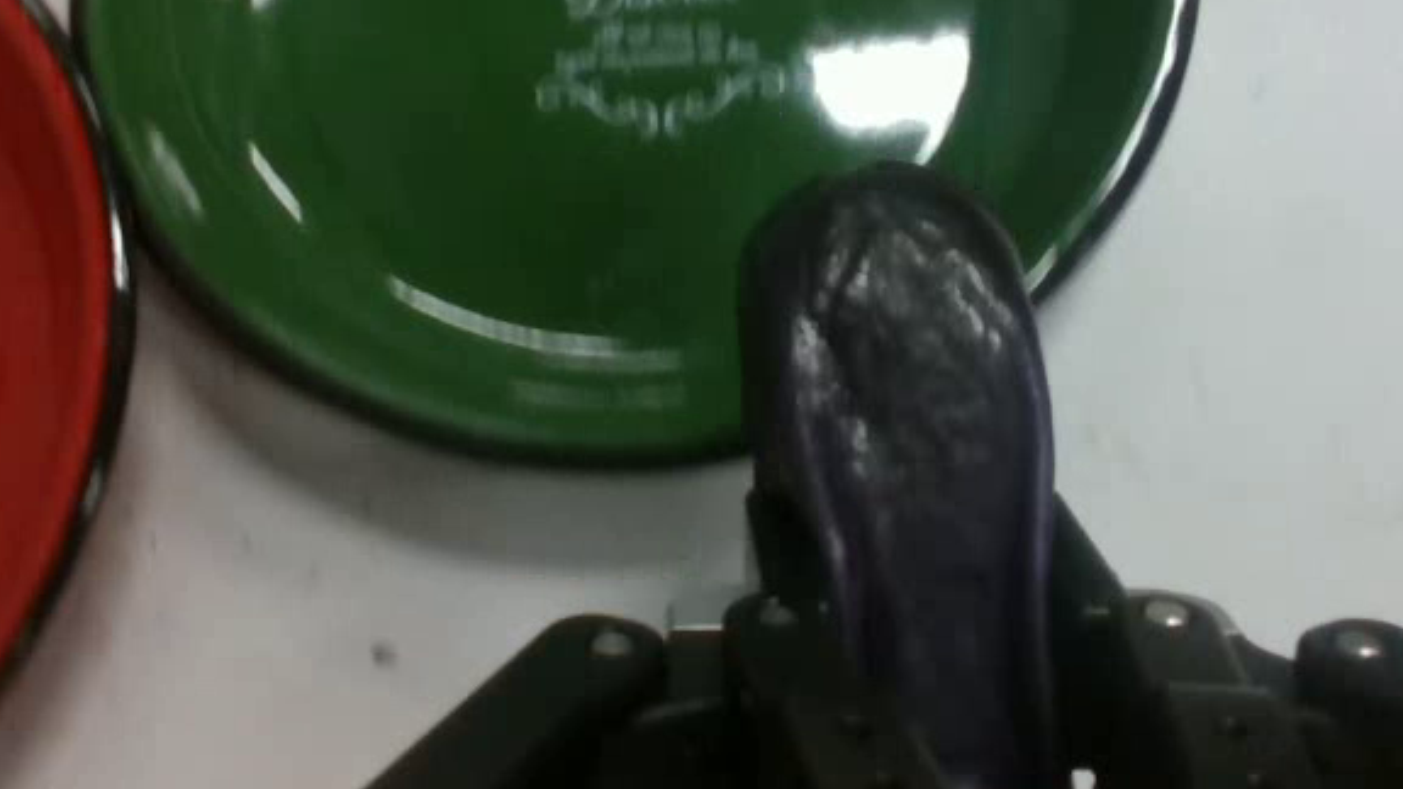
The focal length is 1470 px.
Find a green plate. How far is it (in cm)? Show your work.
Position in the image: (471, 20)
Opposite edges: (98, 91), (1175, 91)
Apparent span = 1175 - 98 = 1077 px
Physical span ≈ 20.8 cm
Depth = focal length * physical span / apparent span = 1470 * 20.8 / 1077 = 28.4 cm
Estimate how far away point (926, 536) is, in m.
0.156
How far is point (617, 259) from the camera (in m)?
0.297
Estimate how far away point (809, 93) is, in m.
0.306
